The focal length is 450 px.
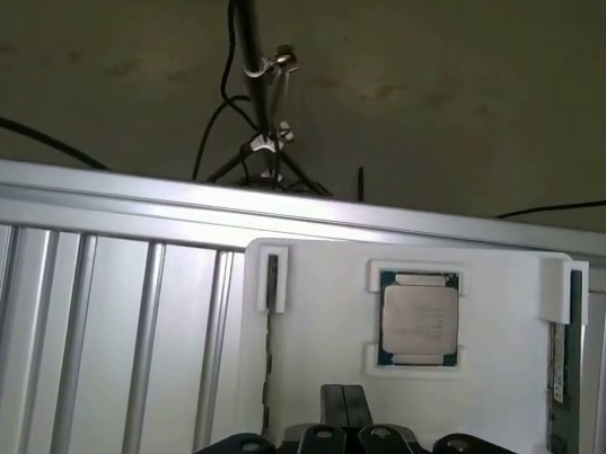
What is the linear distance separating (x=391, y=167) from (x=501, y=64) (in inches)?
16.80

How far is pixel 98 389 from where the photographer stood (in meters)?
0.254

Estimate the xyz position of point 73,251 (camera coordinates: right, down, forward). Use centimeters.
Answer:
(-13.3, 1.4, 25.8)

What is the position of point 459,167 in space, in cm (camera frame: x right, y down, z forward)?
(40.4, -15.4, 113.6)

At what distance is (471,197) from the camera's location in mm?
1126

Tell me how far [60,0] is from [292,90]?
63.5cm

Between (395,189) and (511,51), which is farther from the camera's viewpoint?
(511,51)

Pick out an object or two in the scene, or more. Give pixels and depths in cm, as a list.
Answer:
- flat white tray (312, 331): 25.1 cm
- ribbed metal table (87, 331): 25.6 cm
- square silver chip (419, 319): 24.1 cm
- long dark-green ram (560, 391): 24.2 cm
- white holder plate (312, 297): 25.3 cm

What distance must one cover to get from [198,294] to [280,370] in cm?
6.5

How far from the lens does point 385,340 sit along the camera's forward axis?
0.789 ft

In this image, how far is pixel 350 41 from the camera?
1.166 metres

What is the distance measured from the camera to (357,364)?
0.250 m

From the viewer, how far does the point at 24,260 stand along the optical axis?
0.256 m

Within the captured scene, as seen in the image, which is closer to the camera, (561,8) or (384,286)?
(384,286)

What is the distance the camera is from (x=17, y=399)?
0.250 m

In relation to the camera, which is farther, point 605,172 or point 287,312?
point 605,172

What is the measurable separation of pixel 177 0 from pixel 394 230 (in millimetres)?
1130

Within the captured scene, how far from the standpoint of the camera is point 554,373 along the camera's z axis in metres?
0.250
